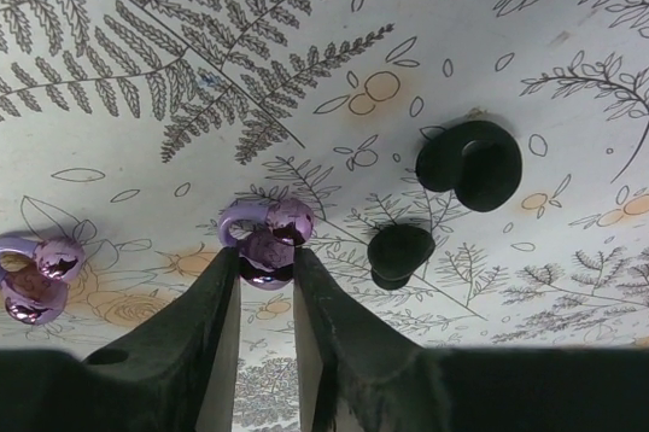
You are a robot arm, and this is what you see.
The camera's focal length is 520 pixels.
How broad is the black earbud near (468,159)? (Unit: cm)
2.6

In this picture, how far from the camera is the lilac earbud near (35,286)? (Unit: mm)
149

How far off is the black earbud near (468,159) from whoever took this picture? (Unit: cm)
13.2

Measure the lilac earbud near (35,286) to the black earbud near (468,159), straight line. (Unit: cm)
12.4

